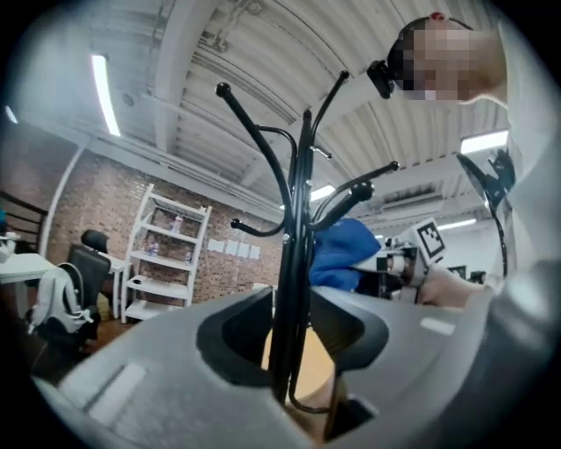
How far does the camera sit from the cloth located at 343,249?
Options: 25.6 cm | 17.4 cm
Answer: 17.4 cm
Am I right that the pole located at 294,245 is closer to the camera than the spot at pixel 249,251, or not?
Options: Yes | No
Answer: Yes
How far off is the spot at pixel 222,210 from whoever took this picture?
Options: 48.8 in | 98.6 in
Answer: 98.6 in
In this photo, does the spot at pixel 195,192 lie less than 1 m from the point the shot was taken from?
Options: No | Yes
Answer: No
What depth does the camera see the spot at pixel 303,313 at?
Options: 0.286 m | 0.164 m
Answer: 0.164 m
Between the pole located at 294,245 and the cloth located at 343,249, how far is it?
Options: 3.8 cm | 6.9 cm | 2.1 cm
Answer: 6.9 cm
